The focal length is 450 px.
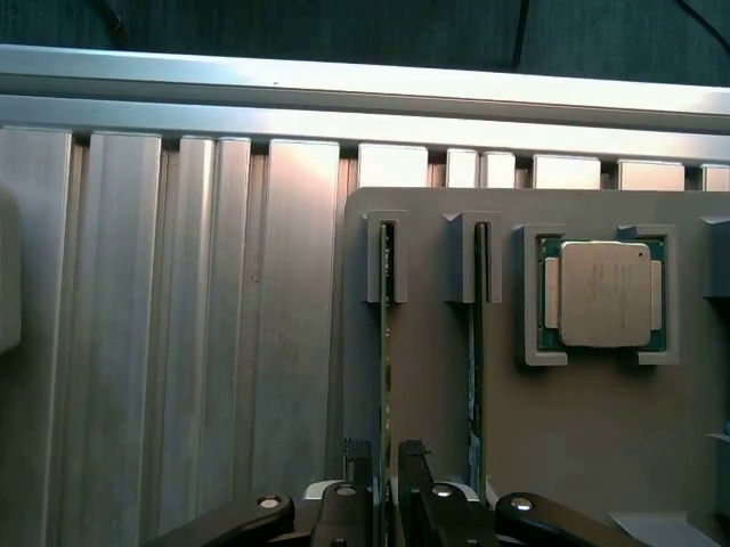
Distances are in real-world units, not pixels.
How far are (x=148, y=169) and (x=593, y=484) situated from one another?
0.24 m

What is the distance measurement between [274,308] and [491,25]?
1.13 meters

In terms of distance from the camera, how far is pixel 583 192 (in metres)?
0.20

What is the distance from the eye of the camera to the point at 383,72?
205 mm

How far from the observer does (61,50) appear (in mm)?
199

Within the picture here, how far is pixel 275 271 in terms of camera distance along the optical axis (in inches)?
7.85

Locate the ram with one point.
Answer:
(386, 341)

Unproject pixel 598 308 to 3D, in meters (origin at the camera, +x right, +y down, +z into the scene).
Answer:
(0.095, 0.012, 0.180)

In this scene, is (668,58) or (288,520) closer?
(288,520)

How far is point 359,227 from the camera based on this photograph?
0.641 feet

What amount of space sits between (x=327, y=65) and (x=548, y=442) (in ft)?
0.64

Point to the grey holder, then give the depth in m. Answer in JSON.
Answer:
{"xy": [434, 399], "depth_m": 0.191}

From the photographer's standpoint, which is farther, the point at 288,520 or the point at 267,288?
the point at 267,288

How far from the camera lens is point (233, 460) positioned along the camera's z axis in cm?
19.6

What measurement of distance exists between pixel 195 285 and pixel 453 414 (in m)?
0.13

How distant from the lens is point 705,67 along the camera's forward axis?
1.10 meters

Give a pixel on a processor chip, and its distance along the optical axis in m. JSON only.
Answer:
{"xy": [601, 295], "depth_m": 0.181}

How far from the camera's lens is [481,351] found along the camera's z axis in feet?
0.55

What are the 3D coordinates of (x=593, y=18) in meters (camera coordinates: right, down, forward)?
(0.564, -0.640, 1.091)
